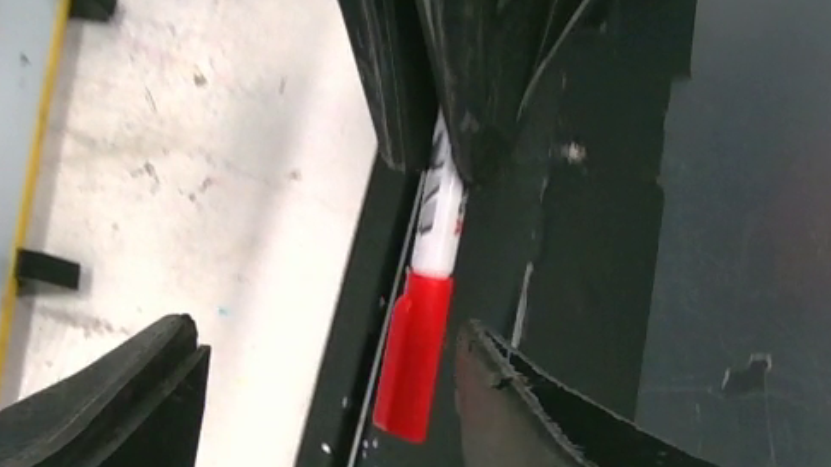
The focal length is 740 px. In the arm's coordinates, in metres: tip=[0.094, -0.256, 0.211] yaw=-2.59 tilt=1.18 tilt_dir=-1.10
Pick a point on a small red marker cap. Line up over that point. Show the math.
Small red marker cap: pixel (421, 307)
Going straight down, the gripper lands at: (253, 408)
Error right in the image ≈ 0.024 m
Error up in the image ≈ 0.009 m
Image right, in the arm's axes = (cos(yaw), sin(yaw)) = (cos(-2.59), sin(-2.59)) = (-0.852, -0.524)
Image up, in the arm's axes = (-sin(yaw), cos(yaw)) = (0.524, -0.852)
Move = error right × image right + error up × image up = 0.024 × (-0.852, -0.524) + 0.009 × (0.524, -0.852) = (-0.016, -0.020) m
Goal = tip + move = (0.094, -0.256) + (-0.016, -0.020) = (0.078, -0.276) m
Length of the move = √((-0.016)² + (-0.020)²) = 0.026 m
Lined up before moving (within 0.02 m)? 0.026 ≥ 0.02, so no
